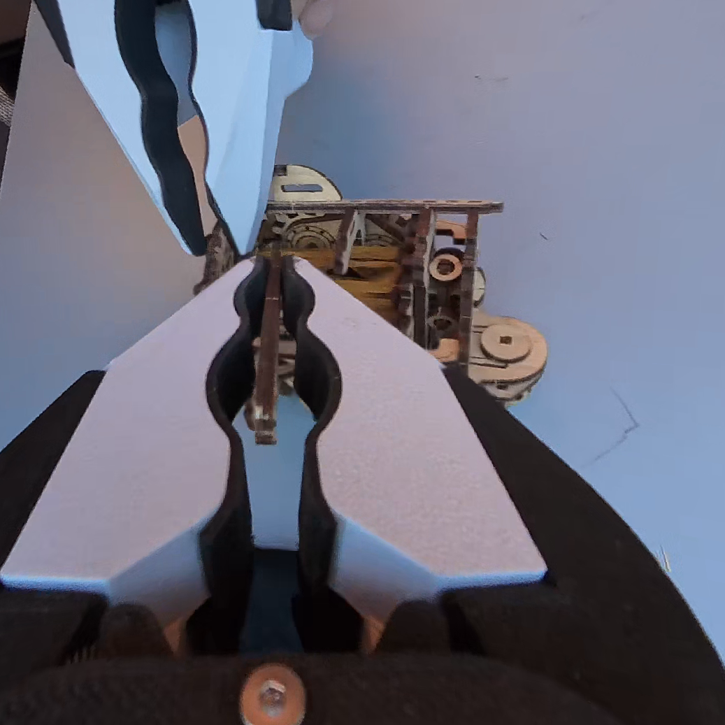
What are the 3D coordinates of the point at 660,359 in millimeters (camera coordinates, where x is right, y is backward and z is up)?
(104, -222, 3)

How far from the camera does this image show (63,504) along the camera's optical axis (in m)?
0.069

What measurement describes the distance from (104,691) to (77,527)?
0.022 m

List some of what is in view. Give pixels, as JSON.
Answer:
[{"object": "thin wooden strip", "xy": [267, 354]}]

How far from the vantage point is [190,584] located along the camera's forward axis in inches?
2.78

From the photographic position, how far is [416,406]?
0.299 feet

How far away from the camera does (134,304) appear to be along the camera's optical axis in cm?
23.4

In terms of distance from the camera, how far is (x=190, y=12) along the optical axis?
0.131m

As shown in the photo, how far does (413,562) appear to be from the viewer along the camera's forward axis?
70 mm

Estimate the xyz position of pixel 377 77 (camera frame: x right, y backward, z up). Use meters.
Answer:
(0.005, -0.249, 0.131)

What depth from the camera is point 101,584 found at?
0.062 metres

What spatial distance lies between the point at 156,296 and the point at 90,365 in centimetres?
4.1

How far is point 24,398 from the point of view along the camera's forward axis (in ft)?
0.746
